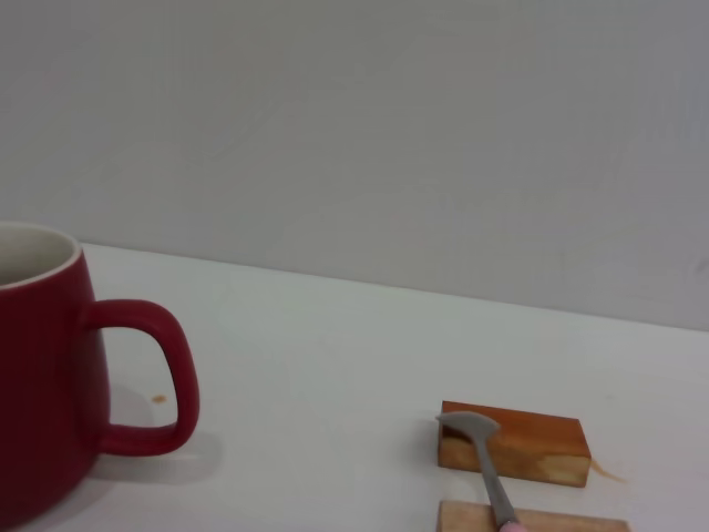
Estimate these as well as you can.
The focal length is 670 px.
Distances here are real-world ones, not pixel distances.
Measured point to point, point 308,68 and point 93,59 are 145 mm apart.
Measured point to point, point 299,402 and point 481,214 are 188 mm apart.
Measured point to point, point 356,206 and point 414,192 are 41 mm apart.
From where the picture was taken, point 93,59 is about 444 mm away.
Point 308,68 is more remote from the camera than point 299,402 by 100 mm.
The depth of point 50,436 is 221 mm.
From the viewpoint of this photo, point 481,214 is 438 mm away.
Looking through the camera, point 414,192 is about 440 mm away.
